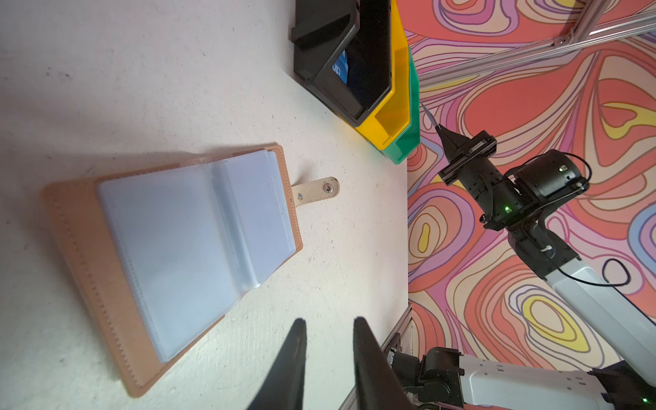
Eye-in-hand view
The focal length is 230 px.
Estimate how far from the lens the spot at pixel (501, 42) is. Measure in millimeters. ~663 millimeters.
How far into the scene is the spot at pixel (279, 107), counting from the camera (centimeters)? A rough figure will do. ~22 centimeters.
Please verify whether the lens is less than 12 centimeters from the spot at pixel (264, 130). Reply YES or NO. NO.
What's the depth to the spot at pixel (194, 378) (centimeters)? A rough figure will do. ~15 centimeters.
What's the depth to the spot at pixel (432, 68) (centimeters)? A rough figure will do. ~77 centimeters.
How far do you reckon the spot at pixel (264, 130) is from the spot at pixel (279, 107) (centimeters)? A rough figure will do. ~3 centimeters.
